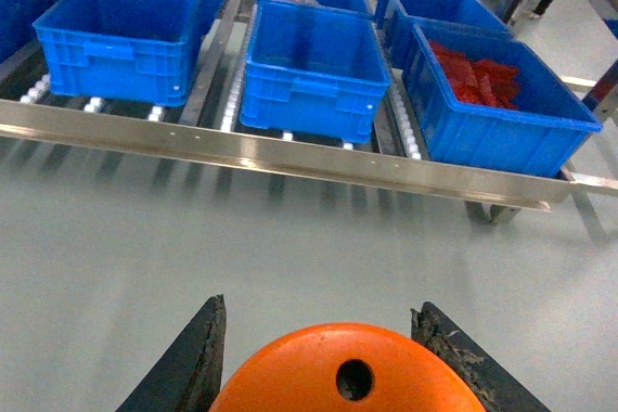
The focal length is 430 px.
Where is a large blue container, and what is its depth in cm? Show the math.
Position in the image: (304, 85)
Opposite edges: (247, 61), (389, 83)
Size in the image = sqrt((389 - 247)**2 + (83 - 61)**2) = 144 px
Real size ~ 32.0 cm
Distance = focal length * real size / size in the image = 430 * 32.0 / 144 = 95.6 cm
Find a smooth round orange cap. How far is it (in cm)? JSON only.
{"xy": [330, 385], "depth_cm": 6.5}
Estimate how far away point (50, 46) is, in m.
0.953
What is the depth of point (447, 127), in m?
1.015
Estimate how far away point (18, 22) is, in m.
1.137
